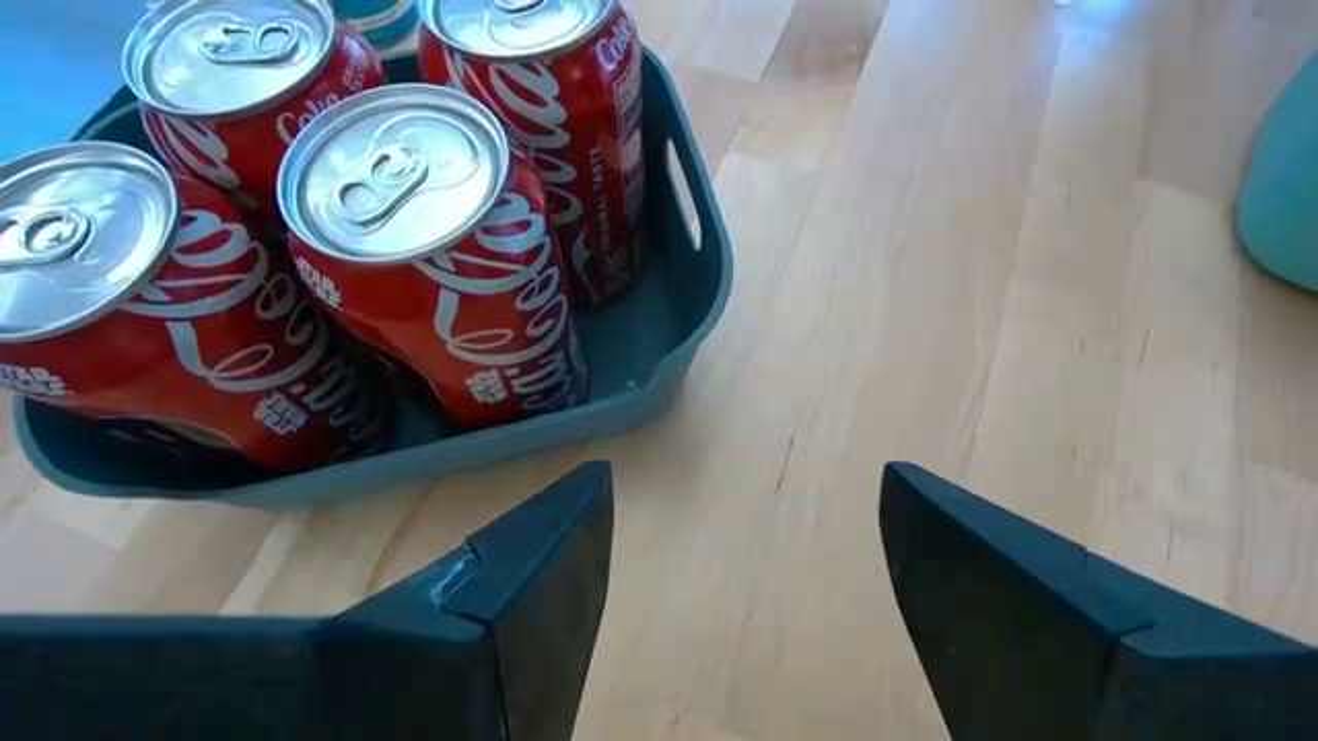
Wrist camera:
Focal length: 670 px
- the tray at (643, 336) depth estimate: 27 centimetres
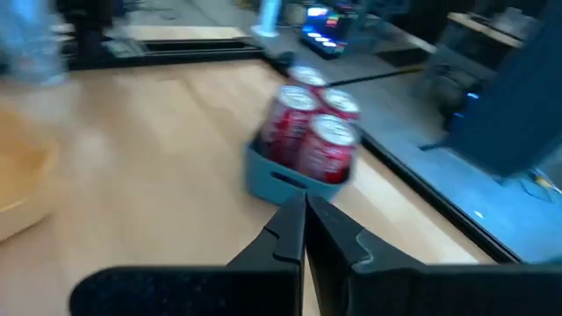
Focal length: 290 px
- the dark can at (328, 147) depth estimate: 32 centimetres
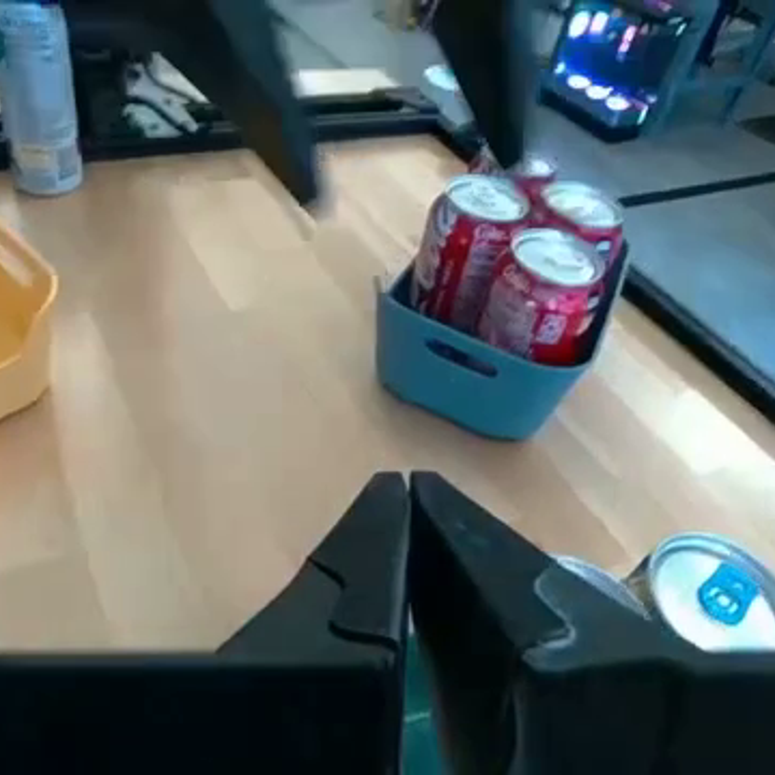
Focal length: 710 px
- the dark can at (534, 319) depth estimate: 40 centimetres
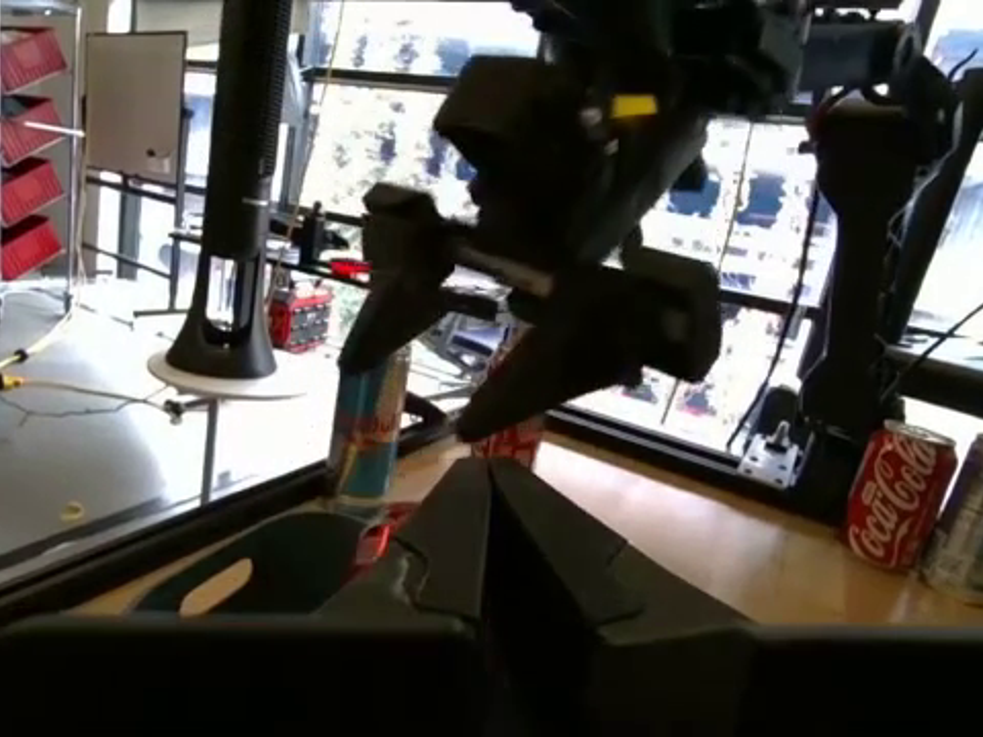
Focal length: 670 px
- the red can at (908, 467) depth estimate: 56 centimetres
